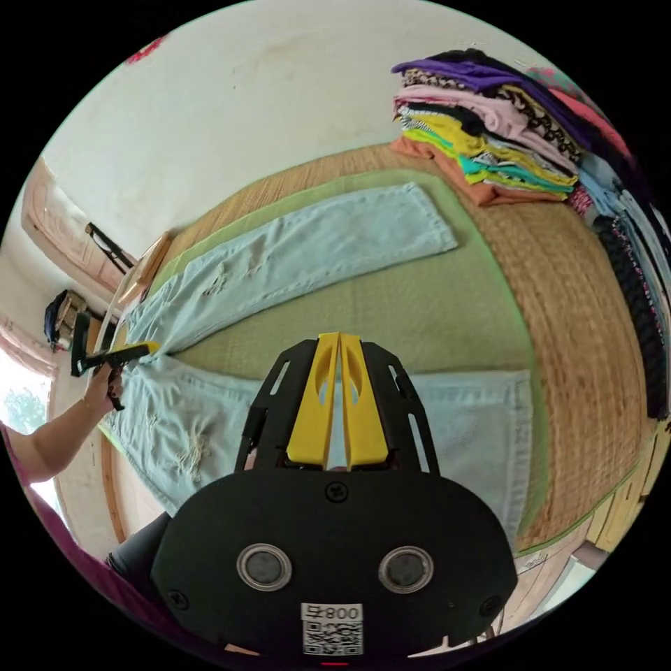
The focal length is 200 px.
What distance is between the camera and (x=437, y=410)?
0.203 meters

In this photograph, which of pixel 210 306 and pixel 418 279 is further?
pixel 210 306

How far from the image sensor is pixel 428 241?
295 mm

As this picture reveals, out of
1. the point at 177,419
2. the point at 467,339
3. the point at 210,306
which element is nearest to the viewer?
the point at 467,339

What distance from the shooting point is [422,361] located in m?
0.232

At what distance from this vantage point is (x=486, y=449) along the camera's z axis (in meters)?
0.165

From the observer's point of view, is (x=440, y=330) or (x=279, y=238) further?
(x=279, y=238)

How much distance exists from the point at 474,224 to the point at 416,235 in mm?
129

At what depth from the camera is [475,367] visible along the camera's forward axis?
207 mm

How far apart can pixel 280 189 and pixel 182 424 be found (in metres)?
0.772

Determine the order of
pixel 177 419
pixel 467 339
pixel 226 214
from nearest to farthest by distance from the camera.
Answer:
pixel 467 339, pixel 177 419, pixel 226 214

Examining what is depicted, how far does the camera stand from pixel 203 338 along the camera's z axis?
0.385 meters

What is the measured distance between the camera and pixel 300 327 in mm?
309

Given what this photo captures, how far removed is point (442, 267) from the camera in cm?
27.3

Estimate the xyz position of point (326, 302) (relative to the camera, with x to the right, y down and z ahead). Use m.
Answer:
(-0.020, -0.060, 0.311)

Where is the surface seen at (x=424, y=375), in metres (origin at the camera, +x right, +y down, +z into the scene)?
(0.105, 0.044, 0.223)

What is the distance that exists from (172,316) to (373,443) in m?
0.660

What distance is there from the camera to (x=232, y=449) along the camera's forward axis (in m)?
0.258

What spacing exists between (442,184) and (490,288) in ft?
1.076

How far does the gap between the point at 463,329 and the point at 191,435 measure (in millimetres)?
496

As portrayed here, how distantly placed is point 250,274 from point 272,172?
2.163 ft

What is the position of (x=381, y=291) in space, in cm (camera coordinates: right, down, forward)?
(6.4, -7.3, 28.8)

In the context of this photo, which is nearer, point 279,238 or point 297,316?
point 297,316
